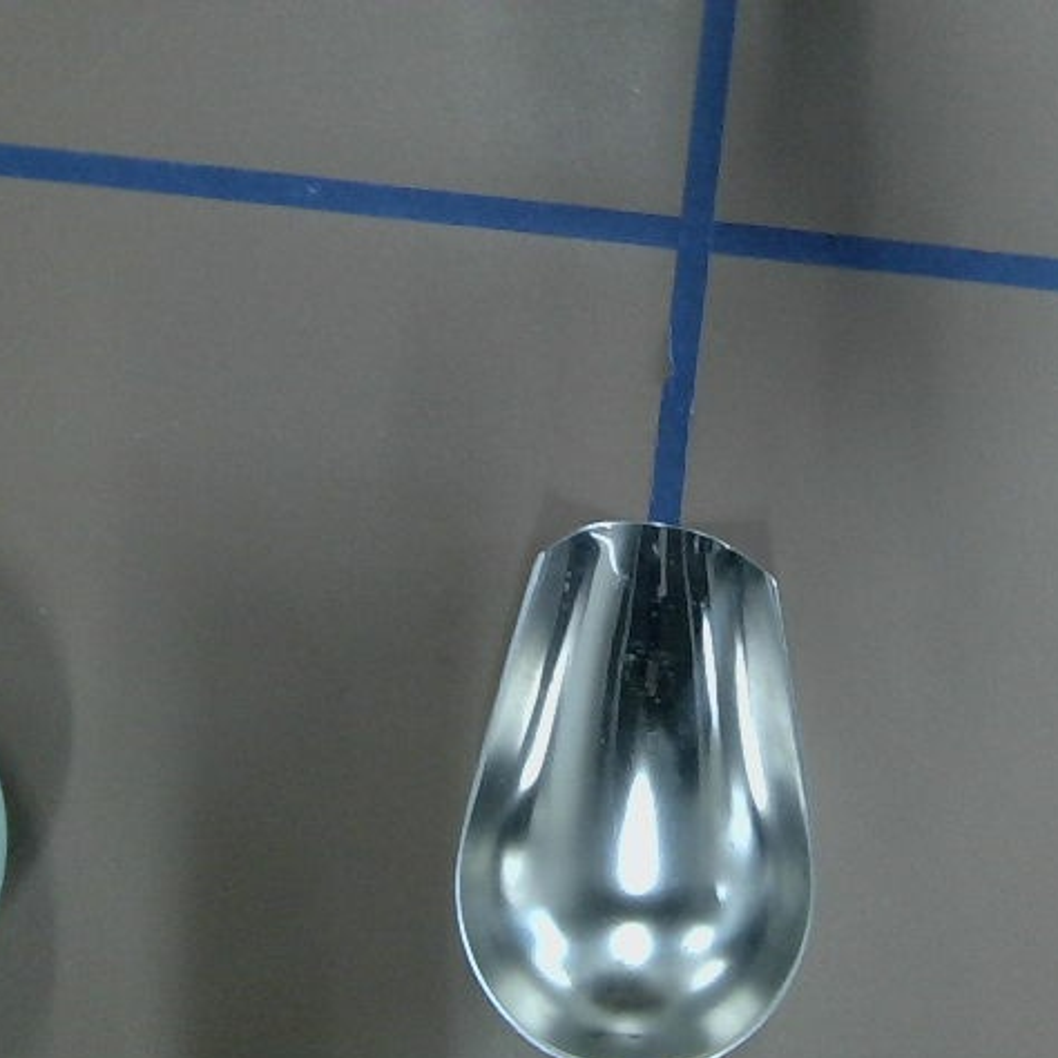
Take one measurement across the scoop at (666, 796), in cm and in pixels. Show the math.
Real size ~ 9.5 cm
Edge pixels: (469, 796), (804, 796)
Size in the image = 804 - 469 = 335 px
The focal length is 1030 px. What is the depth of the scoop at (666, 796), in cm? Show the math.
Depth = focal length * real size / size in the image = 1030 * 9.5 / 335 = 29.2 cm
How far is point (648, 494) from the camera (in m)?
0.315
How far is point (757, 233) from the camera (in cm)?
31.5
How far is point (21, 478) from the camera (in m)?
0.315
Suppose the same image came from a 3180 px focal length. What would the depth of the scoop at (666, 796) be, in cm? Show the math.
Depth = focal length * real size / size in the image = 3180 * 9.5 / 335 = 90.2 cm
